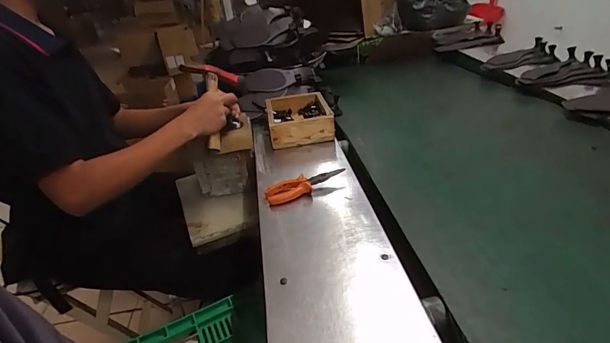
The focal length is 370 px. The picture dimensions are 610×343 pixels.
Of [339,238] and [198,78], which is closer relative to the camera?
[339,238]

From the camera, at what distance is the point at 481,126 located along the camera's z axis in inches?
37.28

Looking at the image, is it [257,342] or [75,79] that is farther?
[75,79]

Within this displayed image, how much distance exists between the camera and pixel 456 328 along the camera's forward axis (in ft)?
1.525

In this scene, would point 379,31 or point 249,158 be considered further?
point 379,31

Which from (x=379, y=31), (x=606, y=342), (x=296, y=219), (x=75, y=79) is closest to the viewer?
(x=606, y=342)

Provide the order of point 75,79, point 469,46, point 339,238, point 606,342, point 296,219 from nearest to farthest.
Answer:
point 606,342, point 339,238, point 296,219, point 75,79, point 469,46

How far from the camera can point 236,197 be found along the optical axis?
95.0cm

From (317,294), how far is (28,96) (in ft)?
2.036

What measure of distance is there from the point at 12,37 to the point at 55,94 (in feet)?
0.372

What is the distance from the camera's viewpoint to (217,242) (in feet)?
2.808

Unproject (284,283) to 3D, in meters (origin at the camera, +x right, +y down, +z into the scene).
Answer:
(-0.030, 0.158, 0.528)

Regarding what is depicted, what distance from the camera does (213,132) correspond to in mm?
840

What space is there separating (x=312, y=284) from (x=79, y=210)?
48.3 cm

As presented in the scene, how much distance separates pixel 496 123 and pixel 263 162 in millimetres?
600

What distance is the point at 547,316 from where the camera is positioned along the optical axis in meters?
0.467

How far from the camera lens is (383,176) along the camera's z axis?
2.842 ft

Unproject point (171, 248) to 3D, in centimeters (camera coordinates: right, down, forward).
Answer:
(-36.3, 21.1, 101.6)

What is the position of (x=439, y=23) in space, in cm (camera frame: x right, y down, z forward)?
(63.3, -69.8, 175.2)

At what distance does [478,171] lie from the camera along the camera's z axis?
0.824m

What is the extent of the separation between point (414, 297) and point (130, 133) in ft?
3.032

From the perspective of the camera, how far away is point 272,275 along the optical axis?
54.3 cm

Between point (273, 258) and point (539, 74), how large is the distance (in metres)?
1.033
